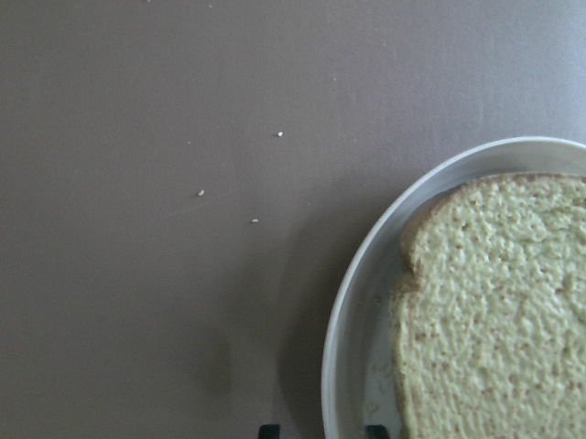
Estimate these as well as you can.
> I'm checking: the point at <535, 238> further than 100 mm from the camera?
yes
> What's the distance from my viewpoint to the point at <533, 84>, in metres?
0.214 m
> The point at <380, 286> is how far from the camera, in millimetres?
177 mm
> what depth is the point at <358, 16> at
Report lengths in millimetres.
190 mm
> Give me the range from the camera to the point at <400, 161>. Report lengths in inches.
7.7 in
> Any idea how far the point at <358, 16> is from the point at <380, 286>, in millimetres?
120 mm
